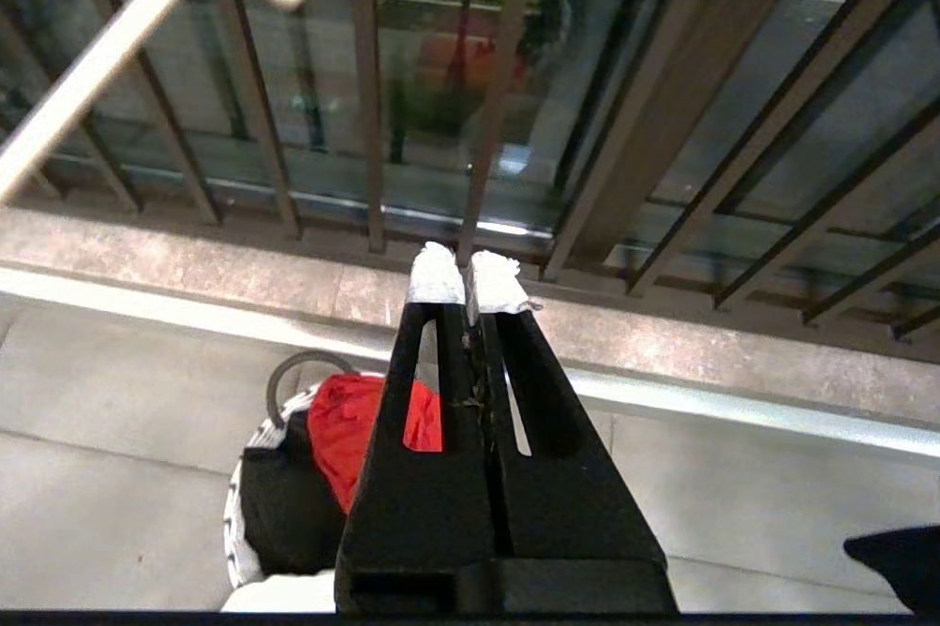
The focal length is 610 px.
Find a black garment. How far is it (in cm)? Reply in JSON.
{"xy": [292, 514], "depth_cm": 76.6}
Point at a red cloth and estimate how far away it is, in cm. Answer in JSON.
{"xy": [343, 411], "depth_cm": 81.2}
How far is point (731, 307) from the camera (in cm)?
87.6
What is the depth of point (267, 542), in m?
0.754
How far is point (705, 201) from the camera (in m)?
0.694
